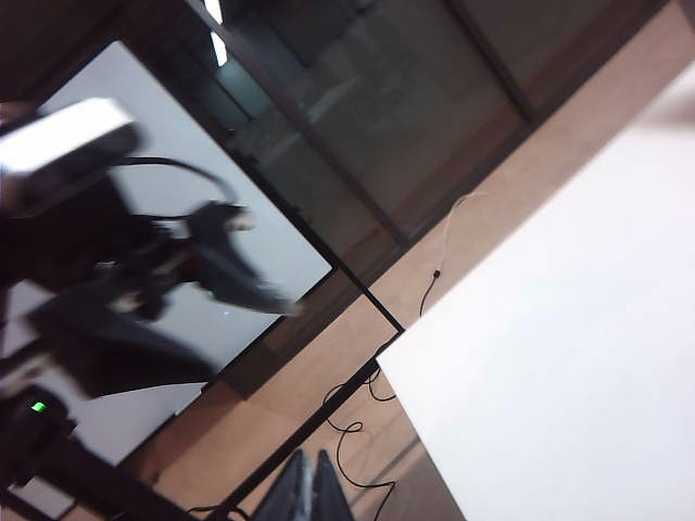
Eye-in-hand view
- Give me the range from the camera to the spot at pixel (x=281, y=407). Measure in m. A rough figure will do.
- Its depth is about 2.4 m.
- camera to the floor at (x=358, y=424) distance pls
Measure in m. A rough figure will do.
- The floor at (x=358, y=424) sits about 1.9 m away.
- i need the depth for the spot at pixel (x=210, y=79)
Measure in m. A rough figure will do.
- About 2.5 m from the camera.
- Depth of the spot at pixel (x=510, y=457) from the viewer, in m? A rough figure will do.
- 0.5 m.
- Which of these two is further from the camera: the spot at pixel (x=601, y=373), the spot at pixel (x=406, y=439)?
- The spot at pixel (x=406, y=439) is further away.
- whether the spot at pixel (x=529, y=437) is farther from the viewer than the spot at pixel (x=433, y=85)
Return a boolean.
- false
